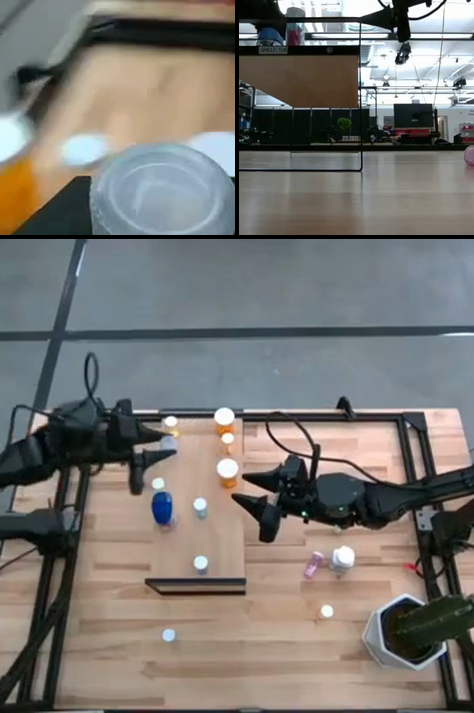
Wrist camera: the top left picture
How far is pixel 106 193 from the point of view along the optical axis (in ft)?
0.299

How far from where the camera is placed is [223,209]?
9.0 centimetres

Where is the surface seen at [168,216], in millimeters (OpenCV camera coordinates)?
(10, 19, 88)

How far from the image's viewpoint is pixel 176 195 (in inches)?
3.58

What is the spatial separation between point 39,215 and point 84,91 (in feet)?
1.831

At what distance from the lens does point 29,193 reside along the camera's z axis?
0.922ft

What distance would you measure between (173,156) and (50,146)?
46.8 centimetres

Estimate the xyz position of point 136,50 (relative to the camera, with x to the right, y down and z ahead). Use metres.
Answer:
(0.031, -0.107, 0.713)

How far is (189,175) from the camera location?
94mm

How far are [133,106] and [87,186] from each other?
1.662 feet

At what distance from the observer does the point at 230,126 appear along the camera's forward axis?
0.557 m

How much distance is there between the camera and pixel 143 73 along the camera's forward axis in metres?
0.660

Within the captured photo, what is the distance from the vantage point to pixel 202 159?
3.82 inches

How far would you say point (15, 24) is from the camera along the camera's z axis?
260.3cm

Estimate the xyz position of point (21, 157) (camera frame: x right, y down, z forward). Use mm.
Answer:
(-56, 23, 258)

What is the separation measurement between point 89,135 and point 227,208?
1.560 ft
